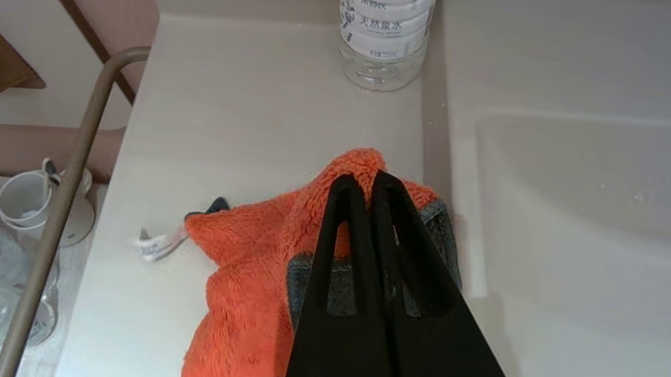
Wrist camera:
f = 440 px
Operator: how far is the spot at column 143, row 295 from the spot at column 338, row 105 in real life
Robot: 0.192 metres.
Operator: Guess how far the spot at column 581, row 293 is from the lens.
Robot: 0.312 metres.
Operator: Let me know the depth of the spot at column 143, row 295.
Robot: 0.265 metres.
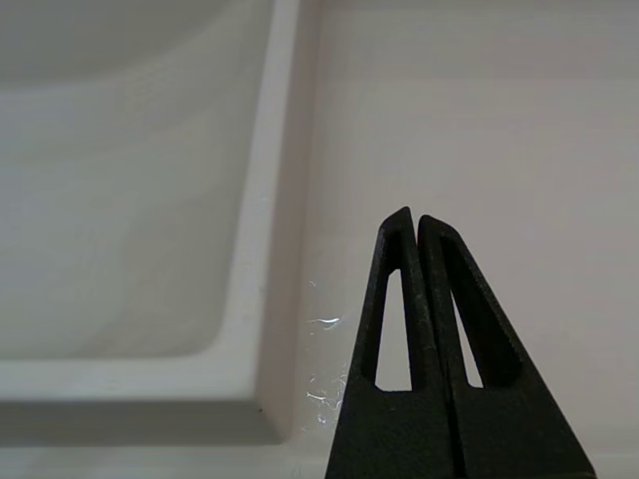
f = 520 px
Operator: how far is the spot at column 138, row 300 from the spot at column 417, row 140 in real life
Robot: 0.190 metres.
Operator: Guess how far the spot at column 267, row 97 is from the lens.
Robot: 0.257 metres.
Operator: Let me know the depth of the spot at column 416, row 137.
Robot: 0.315 metres.
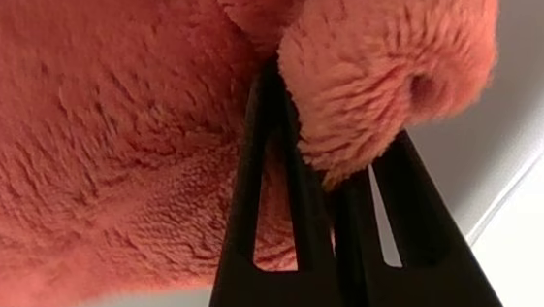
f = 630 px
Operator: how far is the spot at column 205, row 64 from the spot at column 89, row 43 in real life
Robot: 0.025 metres.
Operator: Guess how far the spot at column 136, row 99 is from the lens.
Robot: 0.129 metres.
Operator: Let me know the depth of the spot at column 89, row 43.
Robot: 0.128 metres.
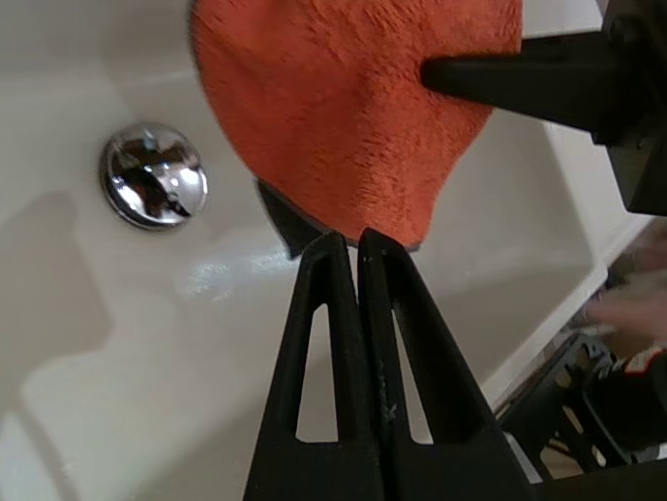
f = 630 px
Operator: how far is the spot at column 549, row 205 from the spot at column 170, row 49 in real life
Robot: 0.320 metres.
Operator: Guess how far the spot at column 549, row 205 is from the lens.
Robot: 0.527 metres.
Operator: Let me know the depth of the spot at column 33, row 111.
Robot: 0.348 metres.
